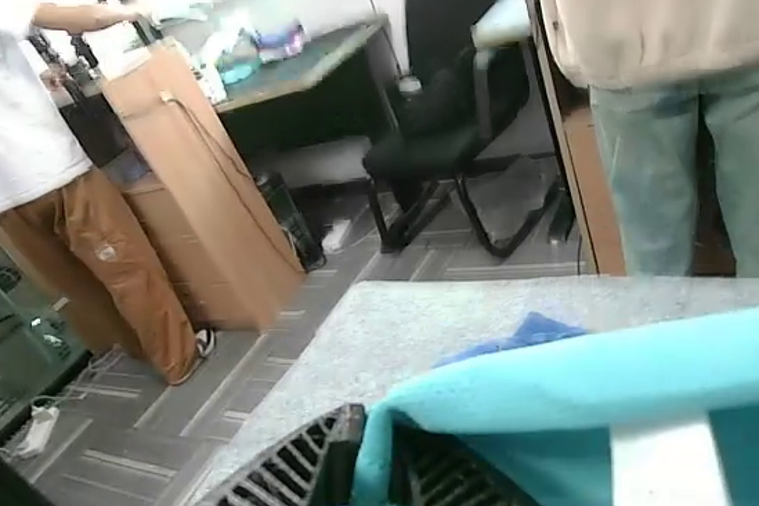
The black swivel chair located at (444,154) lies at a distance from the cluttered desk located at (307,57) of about 26.4 in.
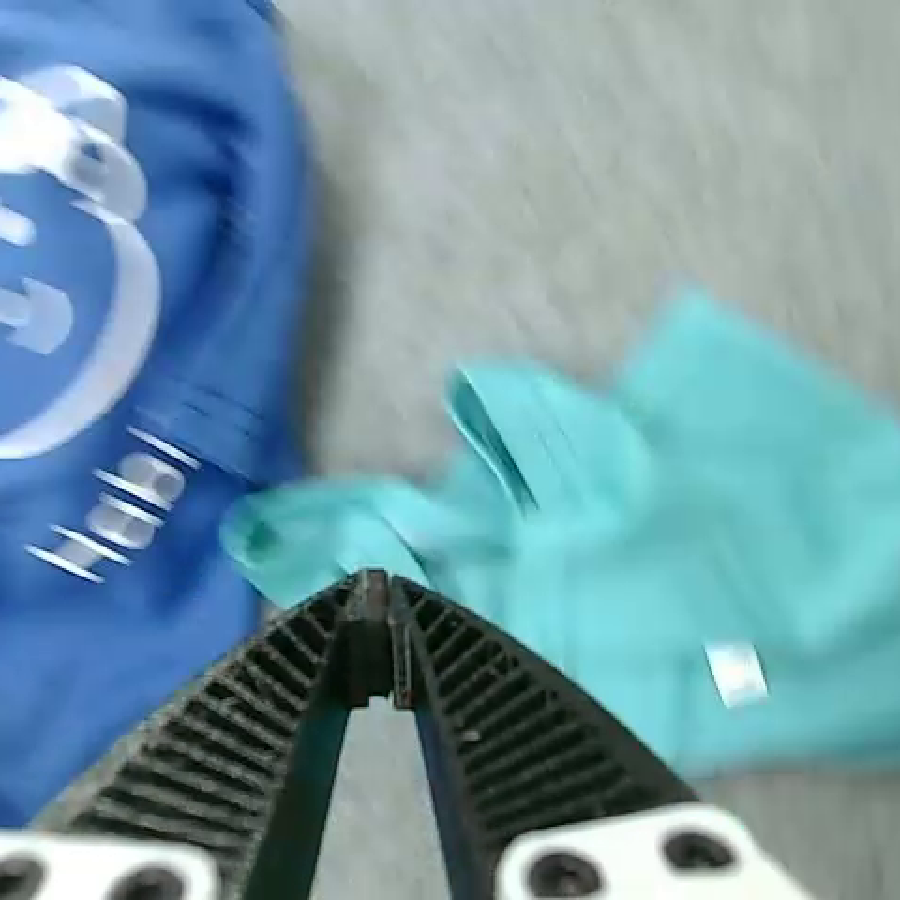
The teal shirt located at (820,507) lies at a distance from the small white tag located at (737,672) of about 2.4 in.
